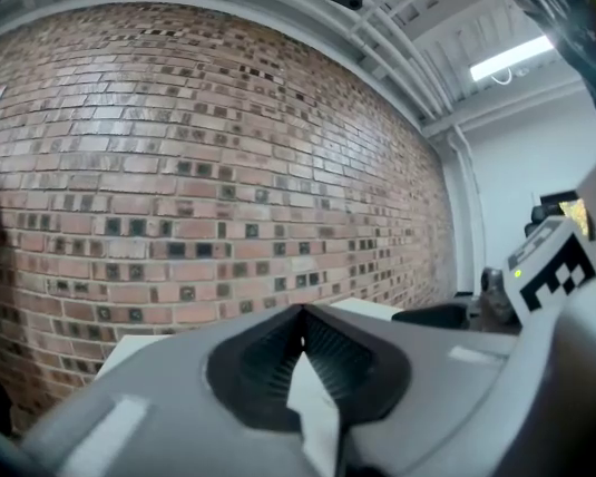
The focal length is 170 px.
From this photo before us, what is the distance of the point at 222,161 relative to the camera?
0.45 m

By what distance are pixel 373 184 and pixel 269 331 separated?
955mm

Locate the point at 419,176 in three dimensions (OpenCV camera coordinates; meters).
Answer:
(1.128, -0.550, 1.296)

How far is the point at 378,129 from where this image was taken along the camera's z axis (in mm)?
974

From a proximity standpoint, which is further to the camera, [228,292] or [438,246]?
[438,246]

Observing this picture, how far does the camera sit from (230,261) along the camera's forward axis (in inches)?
18.07

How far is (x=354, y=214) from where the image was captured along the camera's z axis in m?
0.75

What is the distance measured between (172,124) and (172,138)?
0.05m

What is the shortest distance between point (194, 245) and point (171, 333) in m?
0.25

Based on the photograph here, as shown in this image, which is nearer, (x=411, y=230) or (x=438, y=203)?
(x=411, y=230)

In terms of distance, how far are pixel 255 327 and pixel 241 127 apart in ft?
2.01

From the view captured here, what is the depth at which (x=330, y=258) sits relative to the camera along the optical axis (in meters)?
0.65

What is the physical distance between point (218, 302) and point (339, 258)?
1.542ft

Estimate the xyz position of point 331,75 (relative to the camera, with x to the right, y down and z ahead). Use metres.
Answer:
(0.225, -1.037, 0.781)

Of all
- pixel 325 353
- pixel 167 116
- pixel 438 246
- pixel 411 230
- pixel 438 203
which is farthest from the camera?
pixel 438 203

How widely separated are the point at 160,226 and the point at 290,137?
0.54 meters

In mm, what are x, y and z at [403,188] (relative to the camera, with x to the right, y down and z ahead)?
(767, -345, 1067)

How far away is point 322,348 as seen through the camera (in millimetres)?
85

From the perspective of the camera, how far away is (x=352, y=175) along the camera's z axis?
2.497 feet

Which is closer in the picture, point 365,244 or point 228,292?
point 228,292

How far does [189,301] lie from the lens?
0.39 m

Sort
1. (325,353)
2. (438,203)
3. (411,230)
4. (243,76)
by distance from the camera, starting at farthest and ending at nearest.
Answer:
(438,203) > (411,230) > (243,76) > (325,353)

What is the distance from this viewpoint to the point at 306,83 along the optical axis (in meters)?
0.66
